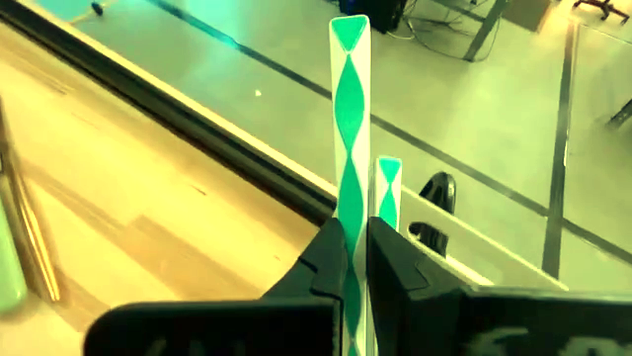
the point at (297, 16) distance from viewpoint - 8 feet
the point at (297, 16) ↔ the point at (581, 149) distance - 7 feet
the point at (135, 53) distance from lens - 6 feet
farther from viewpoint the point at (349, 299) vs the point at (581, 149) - the point at (581, 149)
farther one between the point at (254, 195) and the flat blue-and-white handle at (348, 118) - the point at (254, 195)
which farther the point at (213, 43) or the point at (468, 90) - the point at (468, 90)
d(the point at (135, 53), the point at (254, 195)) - 6 feet
